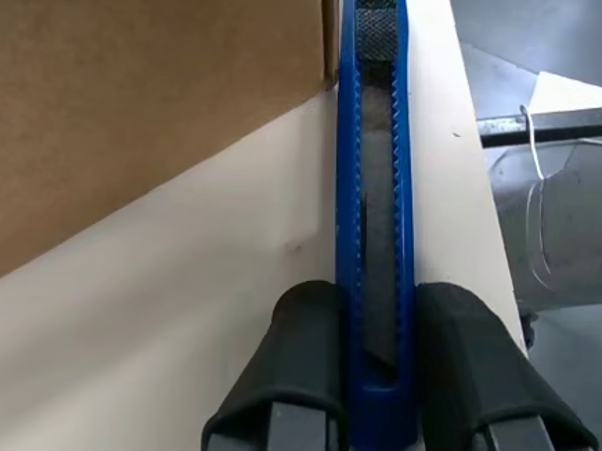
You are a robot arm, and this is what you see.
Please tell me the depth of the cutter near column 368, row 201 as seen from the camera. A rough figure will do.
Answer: From where the picture was taken, the cutter near column 368, row 201 is about 11 centimeters away.
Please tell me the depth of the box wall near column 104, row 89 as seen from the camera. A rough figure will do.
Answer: From where the picture was taken, the box wall near column 104, row 89 is about 9 centimeters away.
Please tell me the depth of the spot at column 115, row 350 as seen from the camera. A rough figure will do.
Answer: From where the picture was taken, the spot at column 115, row 350 is about 11 centimeters away.
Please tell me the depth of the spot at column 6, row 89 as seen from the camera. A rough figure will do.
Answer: From where the picture was taken, the spot at column 6, row 89 is about 8 centimeters away.
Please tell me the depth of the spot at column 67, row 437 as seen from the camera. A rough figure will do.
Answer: From where the picture was taken, the spot at column 67, row 437 is about 10 centimeters away.
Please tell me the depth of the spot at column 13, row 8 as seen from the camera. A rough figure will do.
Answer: From where the picture was taken, the spot at column 13, row 8 is about 7 centimeters away.
